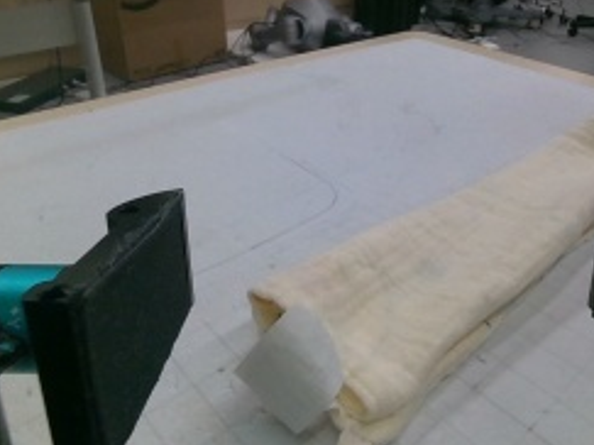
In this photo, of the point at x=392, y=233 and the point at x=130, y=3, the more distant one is the point at x=130, y=3.
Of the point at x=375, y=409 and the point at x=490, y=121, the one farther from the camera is the point at x=490, y=121.
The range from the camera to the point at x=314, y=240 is 0.281 m.
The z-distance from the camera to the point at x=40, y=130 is 0.398 m.
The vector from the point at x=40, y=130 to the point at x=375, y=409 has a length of 0.330 m.
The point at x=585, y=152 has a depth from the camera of 0.338 m.
